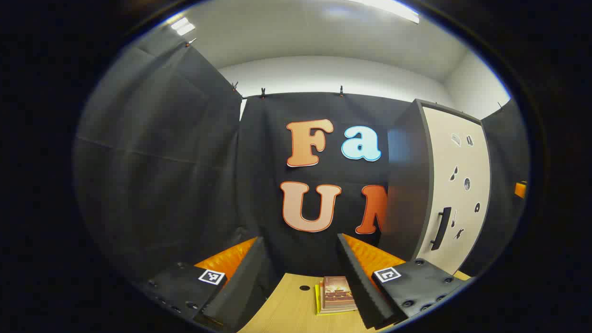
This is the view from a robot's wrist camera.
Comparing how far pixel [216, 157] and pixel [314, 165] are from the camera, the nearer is pixel [216, 157].
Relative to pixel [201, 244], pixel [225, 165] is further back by 11 inches.
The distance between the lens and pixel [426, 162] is 12 inches.
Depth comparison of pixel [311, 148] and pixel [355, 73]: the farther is pixel [355, 73].
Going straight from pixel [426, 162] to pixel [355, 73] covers 58 inches.
